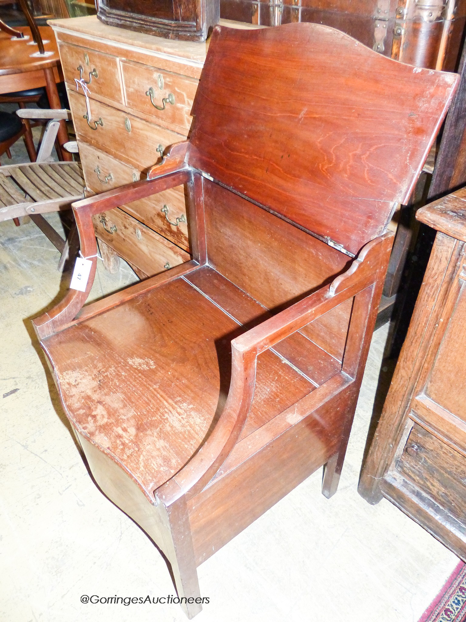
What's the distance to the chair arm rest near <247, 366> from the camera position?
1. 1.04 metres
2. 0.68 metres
1
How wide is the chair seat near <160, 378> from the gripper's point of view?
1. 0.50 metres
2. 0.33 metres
1
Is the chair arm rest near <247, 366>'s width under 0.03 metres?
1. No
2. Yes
1
